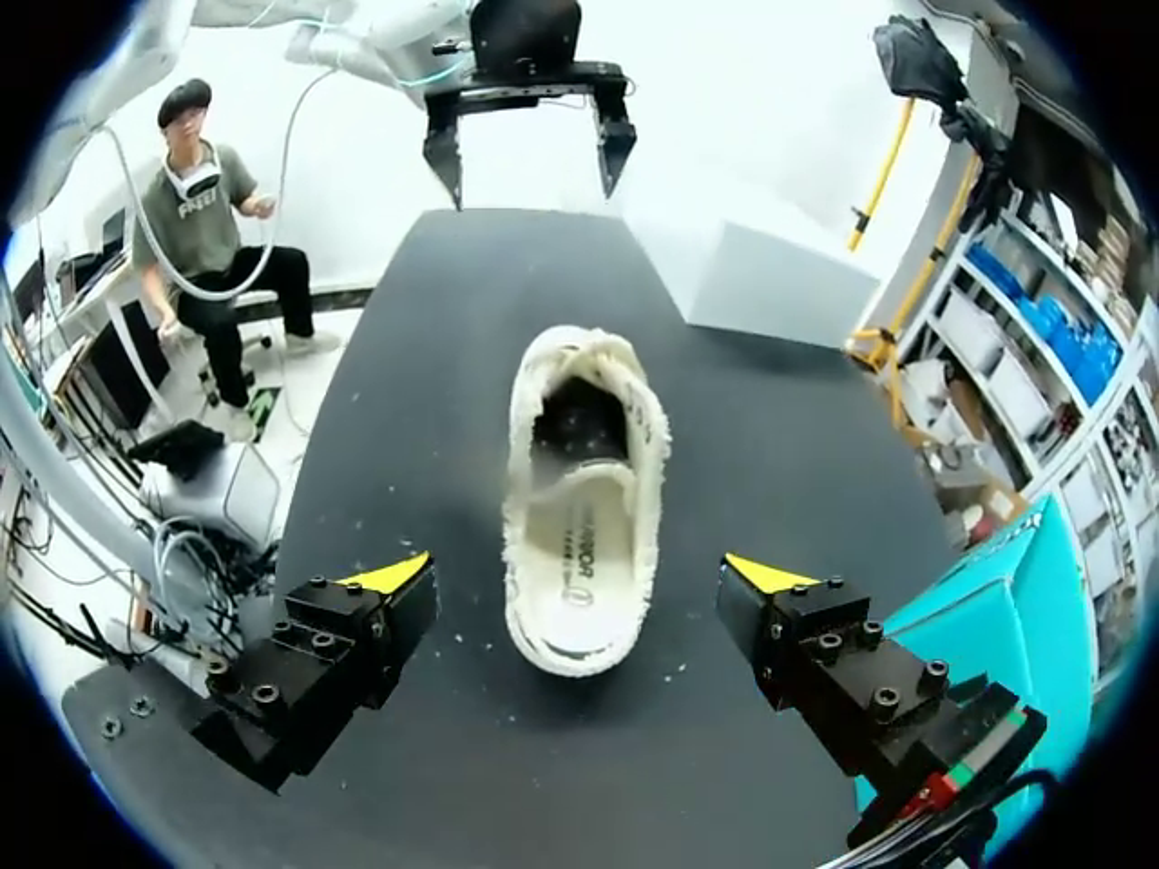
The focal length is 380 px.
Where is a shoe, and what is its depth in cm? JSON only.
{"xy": [589, 424], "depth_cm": 22.7}
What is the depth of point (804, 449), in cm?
33.6
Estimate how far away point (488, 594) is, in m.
0.212
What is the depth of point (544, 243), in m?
0.534
